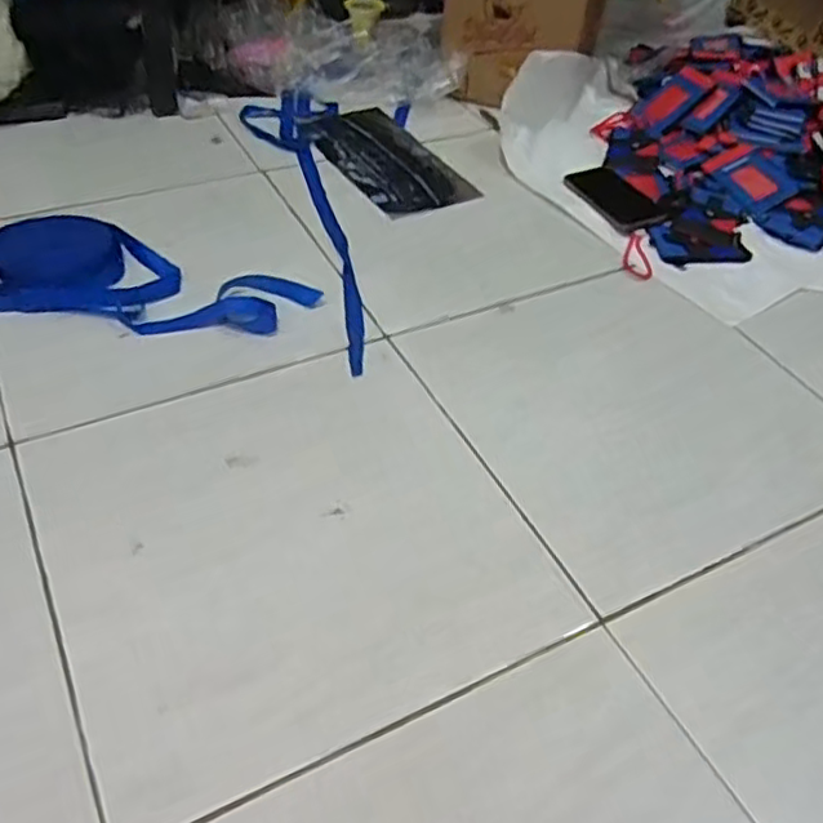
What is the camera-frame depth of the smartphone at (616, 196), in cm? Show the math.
Edges: (574, 172), (650, 225)
Physical size across the line of sight ≈ 13.5 cm
Size in pixels = sqrt((650 - 574)^2 + (225 - 172)^2) = 93 px
Focal length ≈ 770 px
Distance from the camera = focal length * physical size / size in pixels = 770 * 13.5 / 93 = 111.8 cm
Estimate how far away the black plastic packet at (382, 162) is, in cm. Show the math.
Edges: (303, 126), (481, 194)
Physical size across the line of sight ≈ 29.0 cm
Size in pixels = sqrt((481 - 303)^2 + (194 - 126)^2) = 191 px
Distance from the camera = focal length * physical size / size in pixels = 770 * 29.0 / 191 = 116.9 cm
